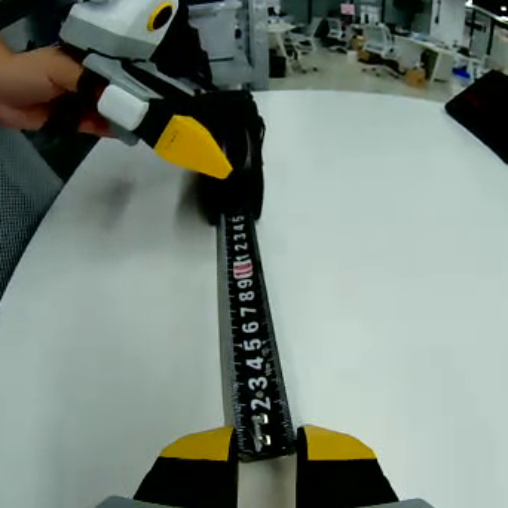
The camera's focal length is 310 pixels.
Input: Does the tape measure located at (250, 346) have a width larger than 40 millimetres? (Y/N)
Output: N
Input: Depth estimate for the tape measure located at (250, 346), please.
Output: 150 millimetres
